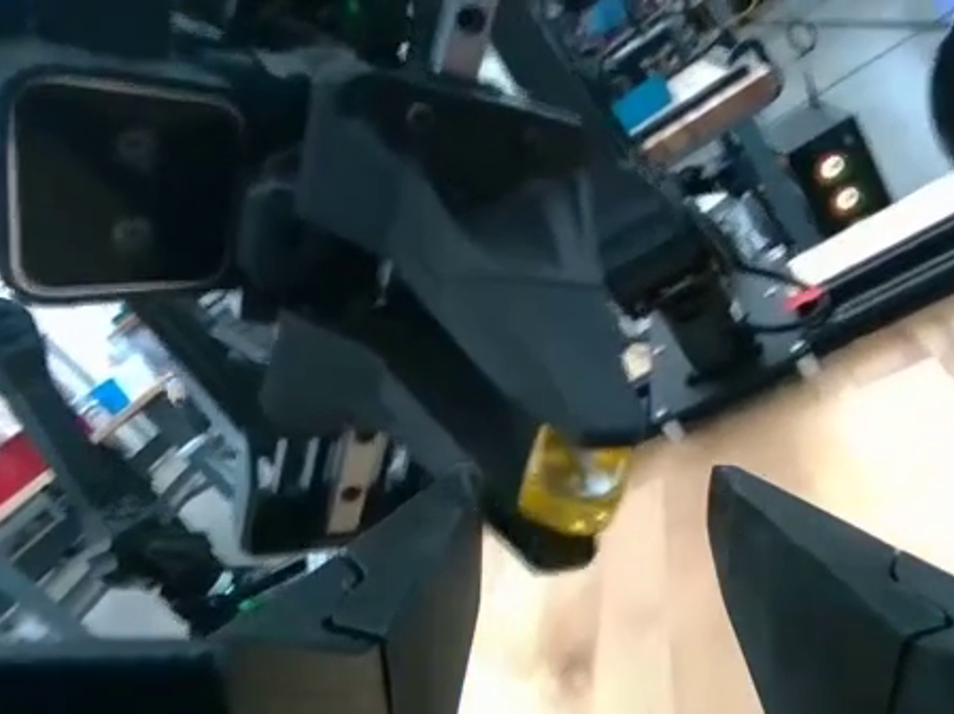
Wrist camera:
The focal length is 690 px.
### How far apart are the fingertips and the yellow die in centimeters? A rough figure will do. Format: JSON
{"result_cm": 1}

